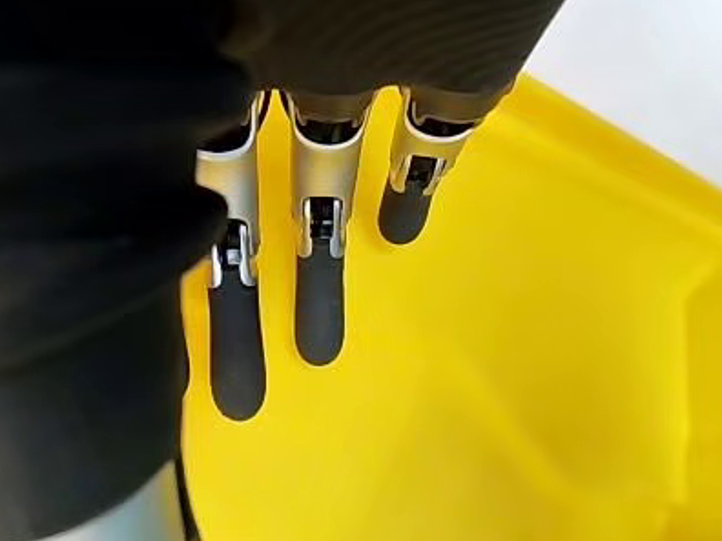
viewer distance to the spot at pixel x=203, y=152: 13 cm
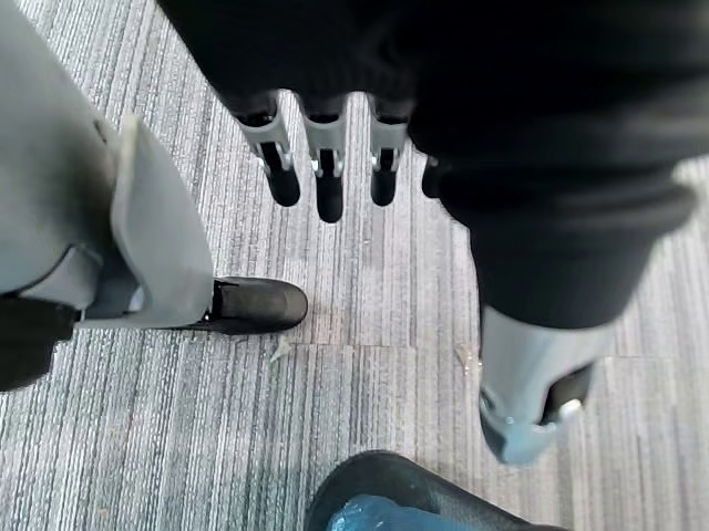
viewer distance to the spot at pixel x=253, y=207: 44 cm
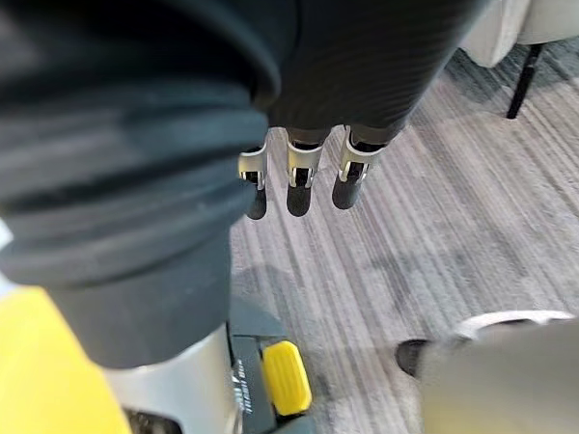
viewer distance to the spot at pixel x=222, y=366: 7 cm
